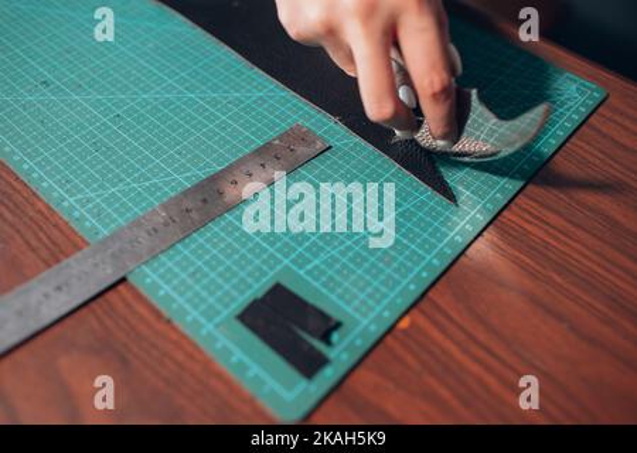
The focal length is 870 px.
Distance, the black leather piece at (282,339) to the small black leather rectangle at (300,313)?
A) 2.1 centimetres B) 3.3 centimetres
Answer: A
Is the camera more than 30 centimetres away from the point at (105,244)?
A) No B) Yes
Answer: B
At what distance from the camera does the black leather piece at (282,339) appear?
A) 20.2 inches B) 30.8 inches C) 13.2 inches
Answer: A
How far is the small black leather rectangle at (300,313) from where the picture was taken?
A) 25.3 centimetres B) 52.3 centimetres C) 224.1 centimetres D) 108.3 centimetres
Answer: B
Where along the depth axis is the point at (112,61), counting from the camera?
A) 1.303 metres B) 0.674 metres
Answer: B
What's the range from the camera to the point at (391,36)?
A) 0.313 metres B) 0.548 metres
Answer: B
